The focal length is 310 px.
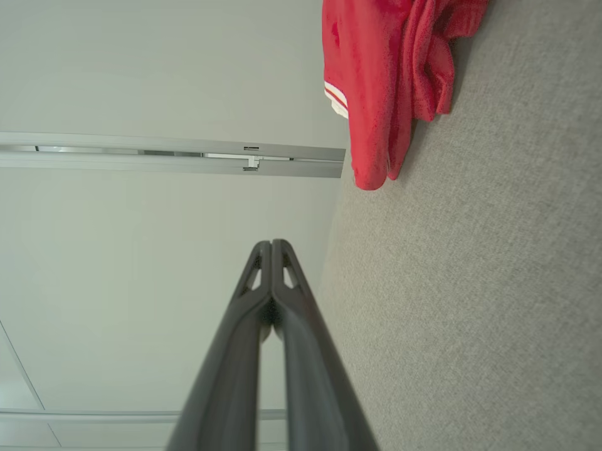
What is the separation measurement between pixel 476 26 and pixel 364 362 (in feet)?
0.869

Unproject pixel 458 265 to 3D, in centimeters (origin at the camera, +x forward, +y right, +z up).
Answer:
(18.4, 8.7, -2.2)

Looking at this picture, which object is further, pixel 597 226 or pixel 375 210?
pixel 375 210

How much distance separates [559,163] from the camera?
5.27 inches

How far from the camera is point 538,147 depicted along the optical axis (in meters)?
0.142

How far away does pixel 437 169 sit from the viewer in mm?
199

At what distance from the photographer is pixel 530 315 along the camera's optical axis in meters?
0.146

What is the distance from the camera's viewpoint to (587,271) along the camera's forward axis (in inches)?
4.96

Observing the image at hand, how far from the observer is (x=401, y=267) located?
23.6 centimetres

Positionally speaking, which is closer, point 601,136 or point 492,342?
point 601,136

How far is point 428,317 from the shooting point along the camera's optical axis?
207 mm

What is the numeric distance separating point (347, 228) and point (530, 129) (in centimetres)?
20.0

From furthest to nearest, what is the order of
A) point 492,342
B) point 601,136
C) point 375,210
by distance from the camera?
point 375,210 → point 492,342 → point 601,136

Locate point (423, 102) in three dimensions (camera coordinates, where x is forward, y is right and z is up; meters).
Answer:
(0.191, 0.072, 0.073)

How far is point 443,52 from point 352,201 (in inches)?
6.27

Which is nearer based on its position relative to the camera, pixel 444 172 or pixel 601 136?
pixel 601 136

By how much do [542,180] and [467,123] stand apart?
54mm

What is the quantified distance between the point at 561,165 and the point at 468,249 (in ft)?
0.193

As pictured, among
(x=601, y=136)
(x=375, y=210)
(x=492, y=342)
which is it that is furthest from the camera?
(x=375, y=210)

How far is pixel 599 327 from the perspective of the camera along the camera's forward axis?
12.3cm

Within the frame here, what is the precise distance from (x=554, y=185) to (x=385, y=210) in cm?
12.5

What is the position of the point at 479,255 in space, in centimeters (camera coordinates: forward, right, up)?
(17.1, 9.2, -1.6)

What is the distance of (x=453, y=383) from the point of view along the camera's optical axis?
0.186m
